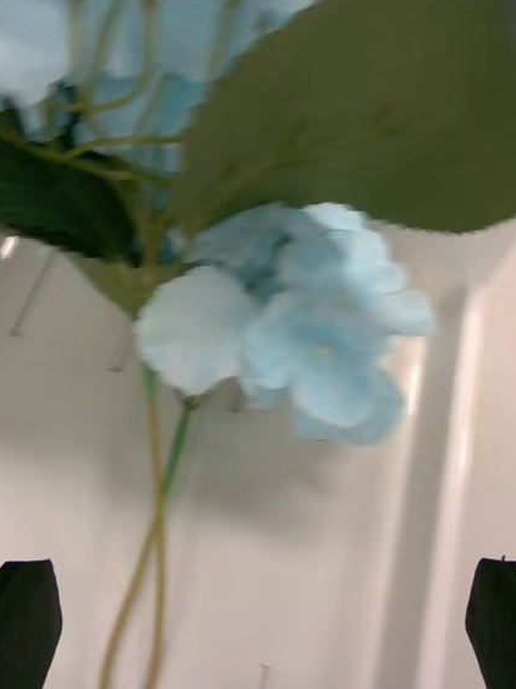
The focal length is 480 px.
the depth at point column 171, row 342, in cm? About 15.0cm from the camera.
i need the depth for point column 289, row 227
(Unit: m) Maybe 0.169m.
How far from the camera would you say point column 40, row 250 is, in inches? It's about 9.4in away.
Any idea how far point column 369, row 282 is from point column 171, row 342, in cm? Close to 7.8cm.
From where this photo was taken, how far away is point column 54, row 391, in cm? Looks like 22.3cm.
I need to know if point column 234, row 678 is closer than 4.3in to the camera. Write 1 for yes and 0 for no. 0
